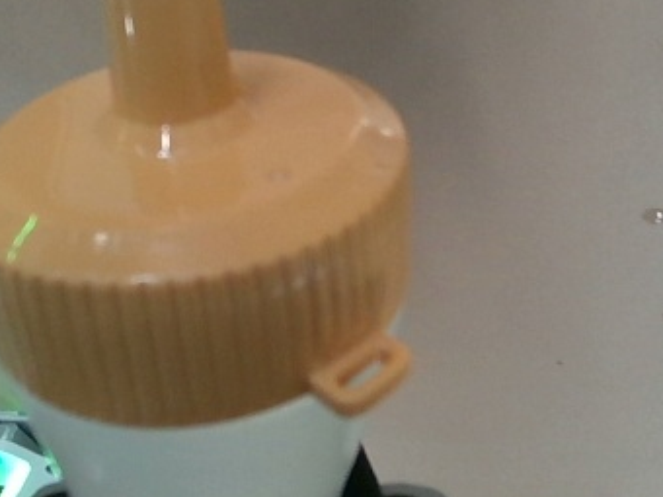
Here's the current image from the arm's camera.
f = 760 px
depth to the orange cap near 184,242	7.1 centimeters
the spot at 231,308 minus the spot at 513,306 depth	-29.6 centimeters
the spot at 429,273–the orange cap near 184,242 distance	29.5 centimeters
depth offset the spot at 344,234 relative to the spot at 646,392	-32.8 centimeters
